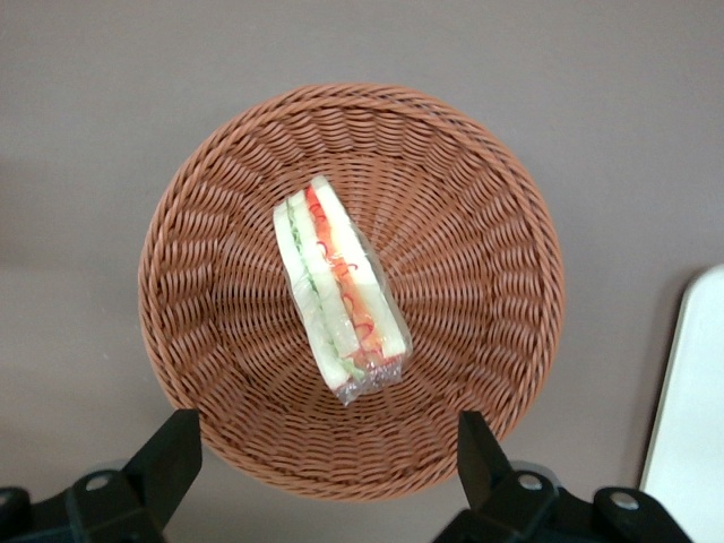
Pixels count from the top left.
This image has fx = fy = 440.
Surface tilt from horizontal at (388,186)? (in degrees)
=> 5°
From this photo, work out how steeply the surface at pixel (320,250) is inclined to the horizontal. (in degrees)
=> 40°
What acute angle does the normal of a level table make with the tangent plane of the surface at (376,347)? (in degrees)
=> 62°
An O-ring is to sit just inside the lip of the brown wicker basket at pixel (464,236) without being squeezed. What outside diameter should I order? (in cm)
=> 27.1 cm
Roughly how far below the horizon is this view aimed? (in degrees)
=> 84°
